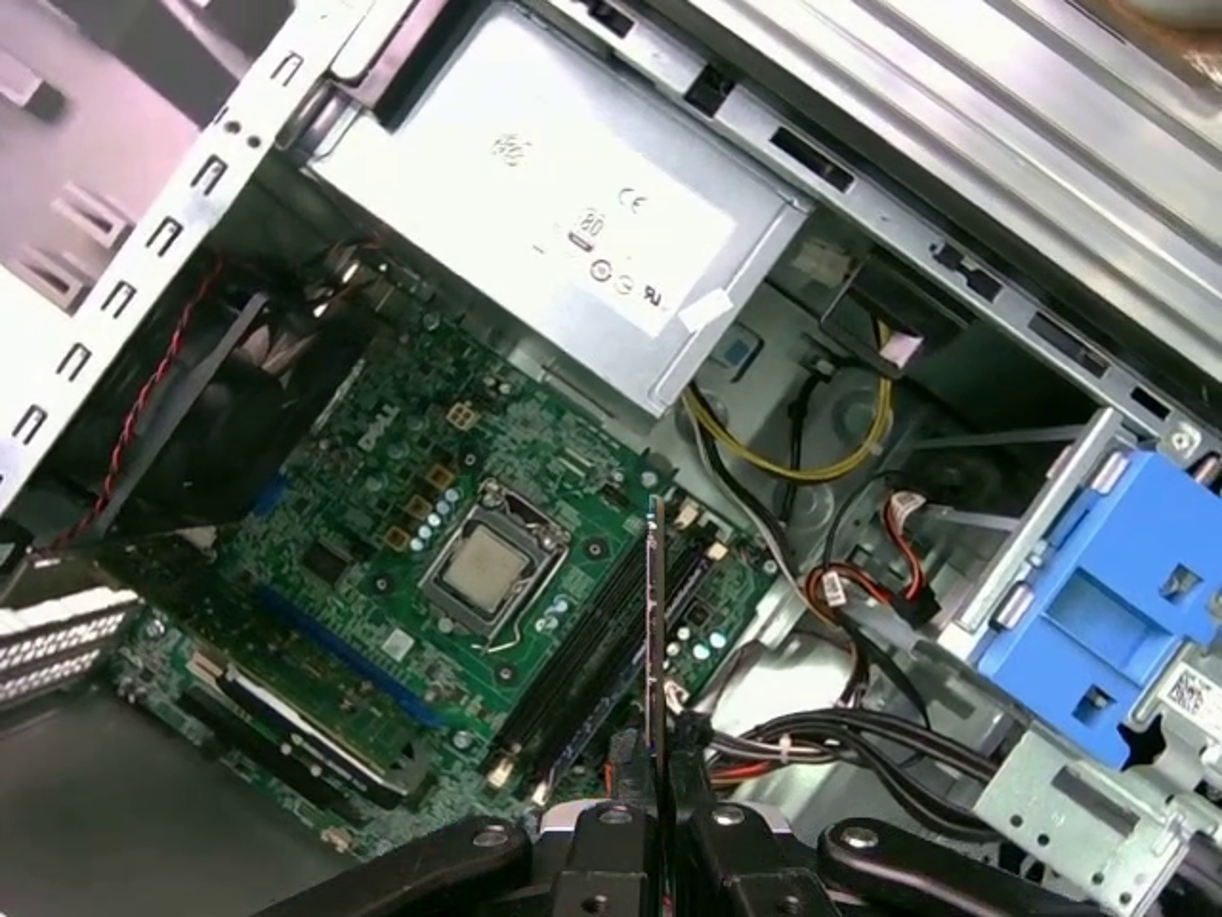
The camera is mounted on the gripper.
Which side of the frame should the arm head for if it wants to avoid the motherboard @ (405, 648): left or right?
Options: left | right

right

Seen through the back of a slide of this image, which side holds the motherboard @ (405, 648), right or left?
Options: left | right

right

